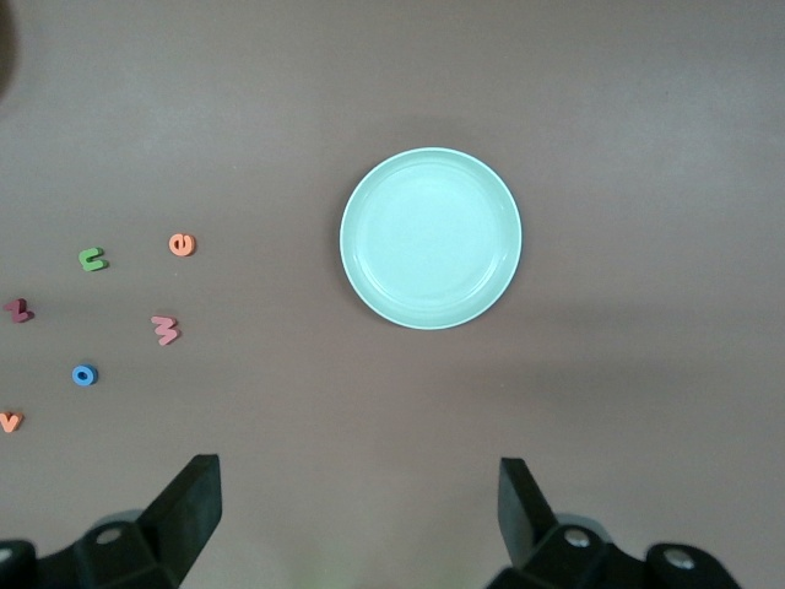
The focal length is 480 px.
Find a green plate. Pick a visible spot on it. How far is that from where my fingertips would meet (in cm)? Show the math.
Where the fingertips would meet: pixel (364, 469), depth ≈ 16.4 cm
Green plate: pixel (431, 239), depth ≈ 53.7 cm
Ahead = object depth - fingertip depth = 53.7 - 16.4 = 37.3 cm
Right of the fingertips ≈ 5.1 cm
Down from the fingertips ≈ -12.4 cm
Total distance = √(ahead² + right² + down²) = √(37.3² + 5.1² + (-12.4)²) = 39.6 cm
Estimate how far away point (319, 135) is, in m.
0.516
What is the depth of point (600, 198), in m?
0.534
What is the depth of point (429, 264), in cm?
54.2
